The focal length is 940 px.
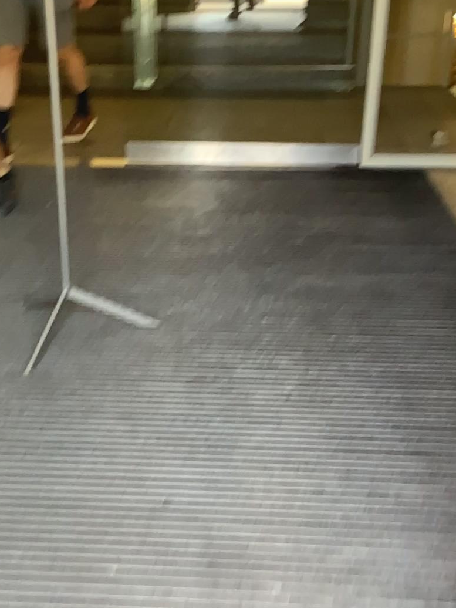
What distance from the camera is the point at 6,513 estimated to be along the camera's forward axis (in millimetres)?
2273

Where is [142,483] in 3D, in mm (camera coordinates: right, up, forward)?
(-218, -458, 2405)

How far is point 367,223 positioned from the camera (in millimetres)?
4156

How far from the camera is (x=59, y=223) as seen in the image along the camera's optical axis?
314 centimetres

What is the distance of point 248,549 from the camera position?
2182 mm

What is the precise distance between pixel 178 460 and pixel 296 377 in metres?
0.57

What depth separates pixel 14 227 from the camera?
403 centimetres

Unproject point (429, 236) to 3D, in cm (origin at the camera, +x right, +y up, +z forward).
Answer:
(84, 28, 402)

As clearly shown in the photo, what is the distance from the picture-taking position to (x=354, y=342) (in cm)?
313

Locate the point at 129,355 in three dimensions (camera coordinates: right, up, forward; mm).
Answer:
(-317, -166, 3019)

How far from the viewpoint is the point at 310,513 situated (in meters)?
2.31

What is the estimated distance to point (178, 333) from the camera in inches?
125

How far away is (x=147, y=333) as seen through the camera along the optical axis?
3156mm
